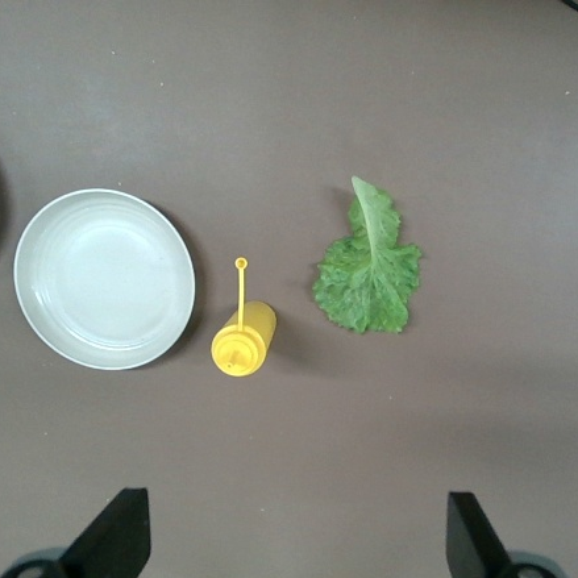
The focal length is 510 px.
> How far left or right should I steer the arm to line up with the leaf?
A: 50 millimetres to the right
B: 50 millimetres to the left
A
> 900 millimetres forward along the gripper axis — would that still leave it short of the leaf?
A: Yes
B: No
B
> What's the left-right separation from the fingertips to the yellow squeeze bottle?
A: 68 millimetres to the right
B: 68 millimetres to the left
B
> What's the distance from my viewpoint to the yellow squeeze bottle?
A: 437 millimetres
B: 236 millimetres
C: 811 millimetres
A
